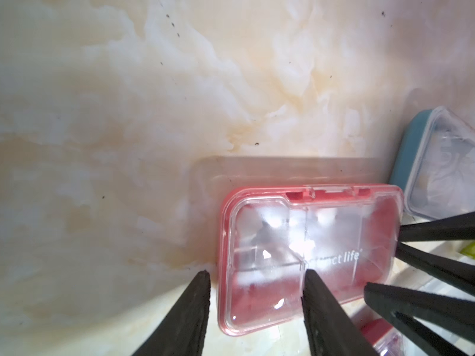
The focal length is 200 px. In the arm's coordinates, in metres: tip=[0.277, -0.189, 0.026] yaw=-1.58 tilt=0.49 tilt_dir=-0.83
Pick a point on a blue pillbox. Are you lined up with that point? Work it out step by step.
Blue pillbox: at (447, 166)
Going straight down, the gripper lands at: (251, 286)
Error right in the picture ≈ 0.177 m
Error up in the picture ≈ 0.045 m
Picture right, in the arm's axes = (cos(yaw), sin(yaw)) = (cos(-1.58), sin(-1.58)) = (-0.009, -1.000)
Picture up, in the arm's axes = (-sin(yaw), cos(yaw)) = (1.000, -0.009)
Move = error right × picture right + error up × picture up = 0.177 × (-0.009, -1.000) + 0.045 × (1.000, -0.009) = (0.043, -0.177) m
Goal = tip + move = (0.277, -0.189) + (0.043, -0.177) = (0.320, -0.366) m
Distance to move = √(0.043² + (-0.177)²) = 0.182 m
Lined up (within 0.02 m)? 0.182 ≥ 0.02, so no
